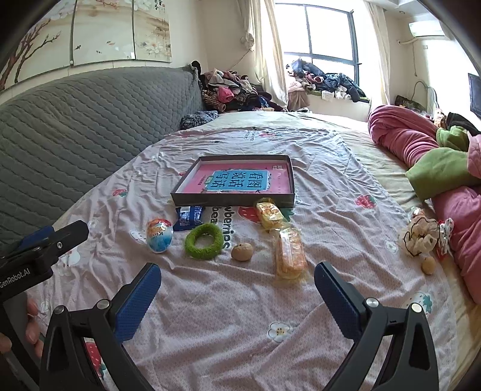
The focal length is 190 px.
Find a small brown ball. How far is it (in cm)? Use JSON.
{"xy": [243, 251], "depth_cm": 28.2}
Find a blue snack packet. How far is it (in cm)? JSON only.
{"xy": [189, 215], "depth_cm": 39.1}
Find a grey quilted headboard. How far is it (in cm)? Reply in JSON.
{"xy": [119, 109], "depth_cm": 72.6}
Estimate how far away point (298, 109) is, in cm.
222.5
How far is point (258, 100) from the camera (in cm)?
180.3
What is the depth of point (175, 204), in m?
0.46
